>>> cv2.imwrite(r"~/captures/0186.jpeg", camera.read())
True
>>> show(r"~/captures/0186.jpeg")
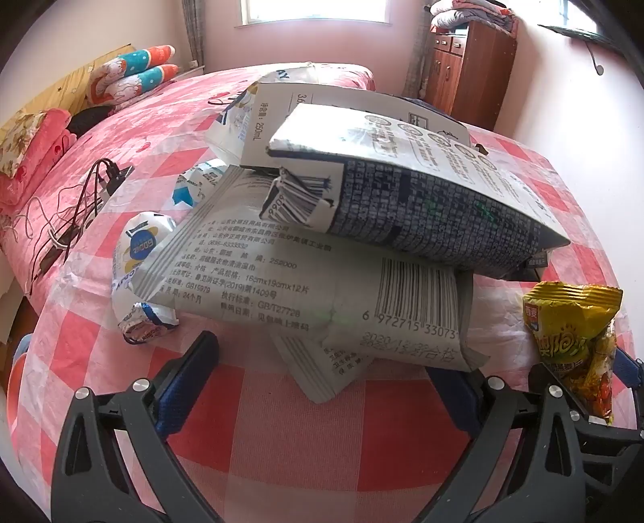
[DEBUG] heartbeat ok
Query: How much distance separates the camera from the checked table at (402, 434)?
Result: 0.088 metres
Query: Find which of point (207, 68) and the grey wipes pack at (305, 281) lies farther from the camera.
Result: point (207, 68)
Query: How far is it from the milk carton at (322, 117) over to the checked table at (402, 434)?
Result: 0.137 metres
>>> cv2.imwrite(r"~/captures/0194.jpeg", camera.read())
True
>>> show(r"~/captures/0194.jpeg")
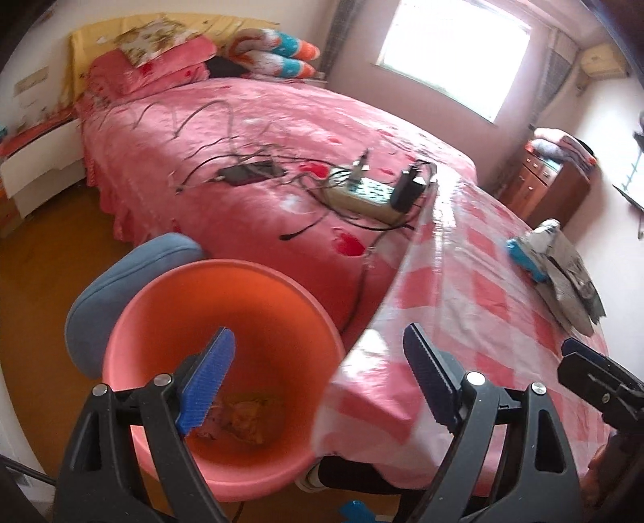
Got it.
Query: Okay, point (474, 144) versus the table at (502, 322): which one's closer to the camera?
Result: the table at (502, 322)
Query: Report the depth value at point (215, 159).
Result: 0.440 metres
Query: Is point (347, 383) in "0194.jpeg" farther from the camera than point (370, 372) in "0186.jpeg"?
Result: yes
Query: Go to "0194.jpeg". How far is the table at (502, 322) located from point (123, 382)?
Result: 0.354 metres
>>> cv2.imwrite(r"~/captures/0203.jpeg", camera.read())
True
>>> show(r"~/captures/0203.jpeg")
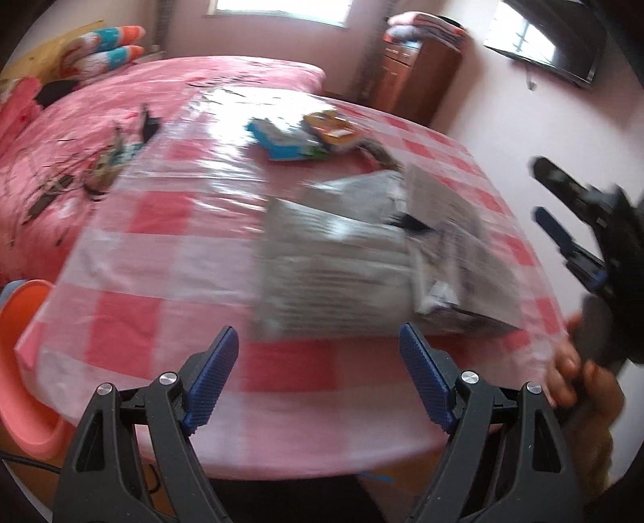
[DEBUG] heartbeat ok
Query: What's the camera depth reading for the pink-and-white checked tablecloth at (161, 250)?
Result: 0.161 metres
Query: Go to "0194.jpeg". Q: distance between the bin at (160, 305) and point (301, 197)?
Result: 0.289 metres
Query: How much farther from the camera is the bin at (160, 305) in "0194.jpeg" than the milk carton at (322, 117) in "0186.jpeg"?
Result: 0.128 metres
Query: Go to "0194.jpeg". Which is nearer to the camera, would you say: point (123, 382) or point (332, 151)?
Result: point (123, 382)
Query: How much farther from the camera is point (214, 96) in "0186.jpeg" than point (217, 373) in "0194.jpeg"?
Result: 0.630 metres
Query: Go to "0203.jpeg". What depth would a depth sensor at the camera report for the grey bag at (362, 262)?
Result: 0.149 metres
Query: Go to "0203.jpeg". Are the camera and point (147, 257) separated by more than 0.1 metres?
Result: yes
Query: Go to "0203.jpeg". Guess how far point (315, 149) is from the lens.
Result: 0.258 metres
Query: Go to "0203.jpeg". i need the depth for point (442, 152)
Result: 0.419 metres
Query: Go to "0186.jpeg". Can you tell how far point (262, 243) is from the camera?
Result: 0.091 metres
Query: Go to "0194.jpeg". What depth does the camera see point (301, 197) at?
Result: 0.416 metres
